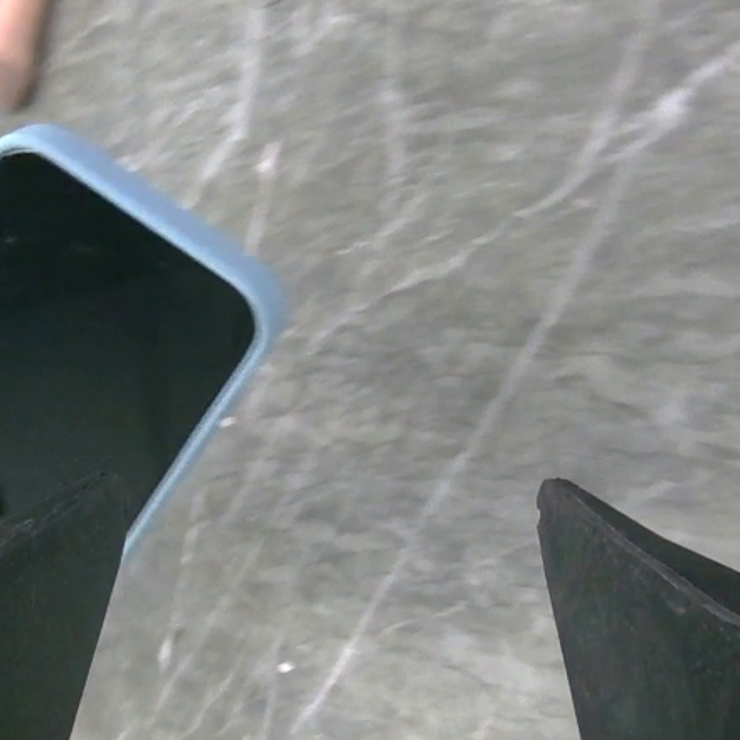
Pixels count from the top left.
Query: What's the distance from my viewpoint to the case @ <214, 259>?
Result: 15.7 cm from the camera.
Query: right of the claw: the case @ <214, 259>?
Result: Nope.
